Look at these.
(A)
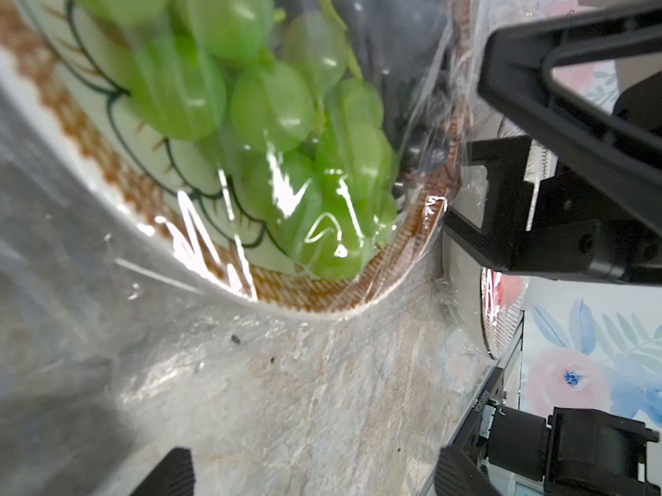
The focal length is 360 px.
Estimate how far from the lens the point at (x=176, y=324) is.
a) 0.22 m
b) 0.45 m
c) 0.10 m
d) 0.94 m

c

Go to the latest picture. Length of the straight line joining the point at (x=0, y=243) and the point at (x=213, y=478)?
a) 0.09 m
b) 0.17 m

a

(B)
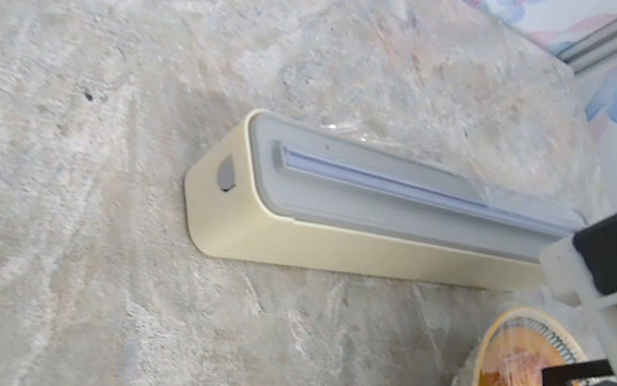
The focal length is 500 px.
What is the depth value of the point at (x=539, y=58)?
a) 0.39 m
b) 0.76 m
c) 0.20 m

b

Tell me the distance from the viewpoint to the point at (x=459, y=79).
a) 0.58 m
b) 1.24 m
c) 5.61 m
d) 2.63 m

a

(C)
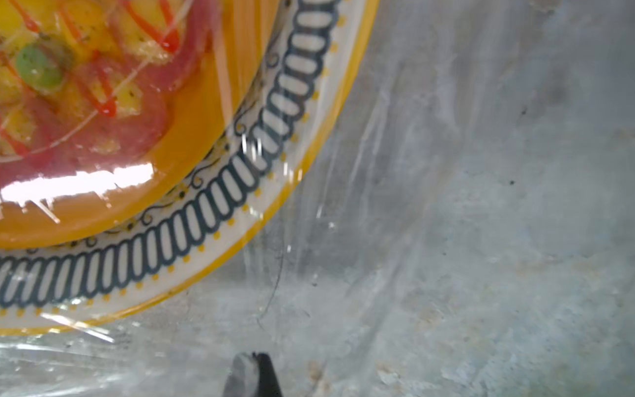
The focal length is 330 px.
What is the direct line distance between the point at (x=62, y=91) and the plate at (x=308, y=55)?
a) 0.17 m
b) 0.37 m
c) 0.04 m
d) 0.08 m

d

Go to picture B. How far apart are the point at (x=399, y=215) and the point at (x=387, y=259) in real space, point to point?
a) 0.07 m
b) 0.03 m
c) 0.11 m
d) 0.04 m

d

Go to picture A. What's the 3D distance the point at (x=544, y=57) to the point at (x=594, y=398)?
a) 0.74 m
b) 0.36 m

a

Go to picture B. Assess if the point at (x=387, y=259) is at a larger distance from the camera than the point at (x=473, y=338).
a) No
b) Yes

a

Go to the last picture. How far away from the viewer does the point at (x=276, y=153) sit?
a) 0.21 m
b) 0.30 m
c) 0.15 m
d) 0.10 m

d

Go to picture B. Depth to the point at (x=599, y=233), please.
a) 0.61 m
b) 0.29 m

b

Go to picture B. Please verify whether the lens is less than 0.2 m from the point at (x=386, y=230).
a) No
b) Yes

a

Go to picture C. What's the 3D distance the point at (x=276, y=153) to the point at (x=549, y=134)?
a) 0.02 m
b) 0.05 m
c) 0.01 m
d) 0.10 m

d

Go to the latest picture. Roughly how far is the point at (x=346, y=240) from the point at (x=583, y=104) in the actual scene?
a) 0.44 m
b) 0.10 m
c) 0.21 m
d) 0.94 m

b

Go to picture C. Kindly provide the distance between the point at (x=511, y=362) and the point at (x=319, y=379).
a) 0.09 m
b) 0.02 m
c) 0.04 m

a

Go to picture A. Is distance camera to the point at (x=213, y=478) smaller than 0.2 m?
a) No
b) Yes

b

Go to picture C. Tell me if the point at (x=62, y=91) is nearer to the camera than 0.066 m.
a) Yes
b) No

b

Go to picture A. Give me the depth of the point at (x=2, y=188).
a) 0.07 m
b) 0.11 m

a

